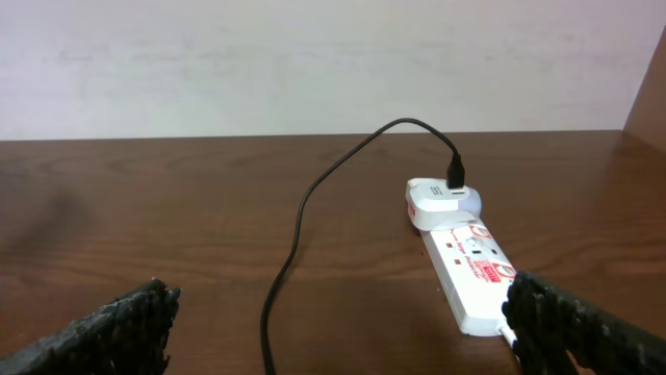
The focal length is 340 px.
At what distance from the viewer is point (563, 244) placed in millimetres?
364

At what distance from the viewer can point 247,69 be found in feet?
1.839

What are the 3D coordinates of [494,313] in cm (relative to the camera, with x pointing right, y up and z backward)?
(12.8, -9.9, -26.1)

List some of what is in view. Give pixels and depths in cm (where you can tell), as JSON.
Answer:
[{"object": "pale wall", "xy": [312, 63], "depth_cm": 55.8}, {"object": "cable", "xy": [297, 224]}]

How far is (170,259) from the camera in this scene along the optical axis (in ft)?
1.151

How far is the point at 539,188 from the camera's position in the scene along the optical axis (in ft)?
1.516

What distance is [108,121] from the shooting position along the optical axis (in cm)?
60.2

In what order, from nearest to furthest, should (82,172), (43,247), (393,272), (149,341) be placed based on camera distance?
(149,341) → (393,272) → (43,247) → (82,172)

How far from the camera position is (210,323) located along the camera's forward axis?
285 millimetres

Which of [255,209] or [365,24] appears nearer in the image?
[255,209]

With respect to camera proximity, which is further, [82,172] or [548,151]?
[548,151]

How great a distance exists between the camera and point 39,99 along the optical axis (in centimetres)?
57.7

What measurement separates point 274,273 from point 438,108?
431 mm

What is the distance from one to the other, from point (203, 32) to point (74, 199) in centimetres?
30.7

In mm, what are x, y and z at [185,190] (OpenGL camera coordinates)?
(-200, -6, -468)

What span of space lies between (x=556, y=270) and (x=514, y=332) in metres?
0.306

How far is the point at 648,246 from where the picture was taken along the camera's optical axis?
35.8cm

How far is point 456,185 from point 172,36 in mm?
483
